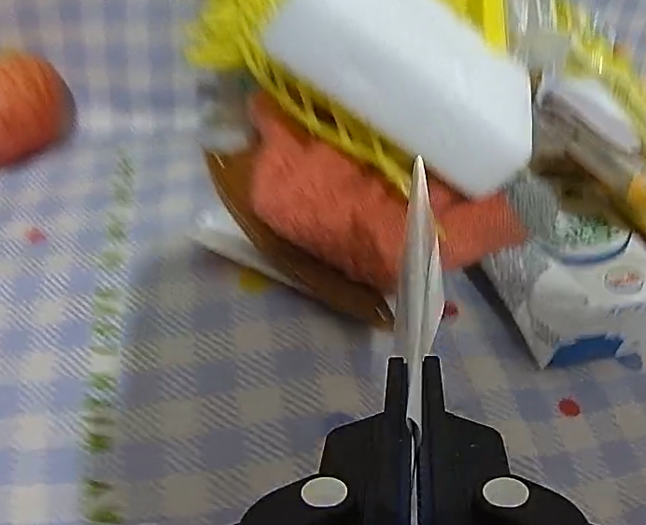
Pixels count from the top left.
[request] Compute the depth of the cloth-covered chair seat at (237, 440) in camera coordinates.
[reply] About 19.4 cm.
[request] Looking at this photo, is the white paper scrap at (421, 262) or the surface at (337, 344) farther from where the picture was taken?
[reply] The surface at (337, 344).
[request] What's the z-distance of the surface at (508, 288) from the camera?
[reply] About 22.3 cm.
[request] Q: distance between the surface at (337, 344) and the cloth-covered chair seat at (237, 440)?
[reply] About 5.6 cm.
